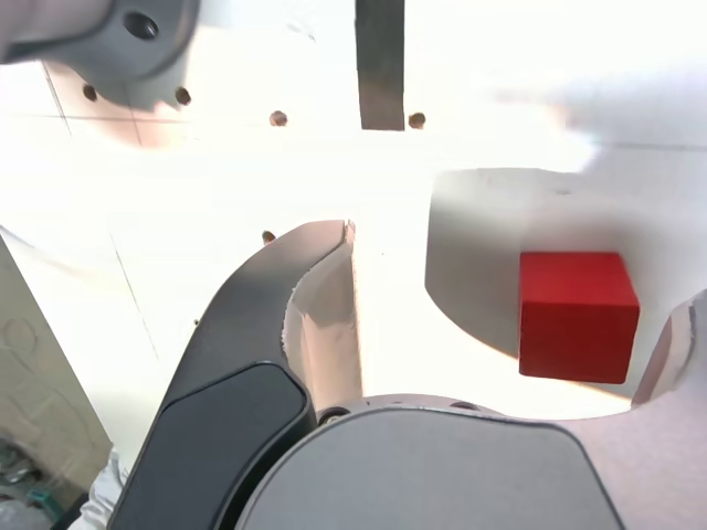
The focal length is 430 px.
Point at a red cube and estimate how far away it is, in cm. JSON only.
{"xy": [577, 316], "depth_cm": 16.4}
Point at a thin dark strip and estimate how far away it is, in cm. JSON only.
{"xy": [379, 65], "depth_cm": 17.5}
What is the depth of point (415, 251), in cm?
21.5
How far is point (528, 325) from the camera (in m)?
0.17
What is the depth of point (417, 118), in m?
0.18
